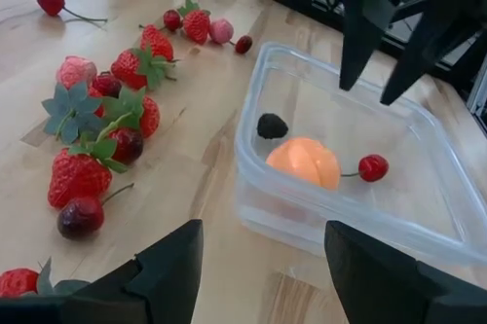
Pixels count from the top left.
If this photo were rotated 90 degrees counterclockwise, would the dark berry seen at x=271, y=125 be below or above the red cherry seen at x=373, y=163? -> below
To move the red cherry seen at x=373, y=163 off the picture by the shortest route, should it be slid right or left? -> right
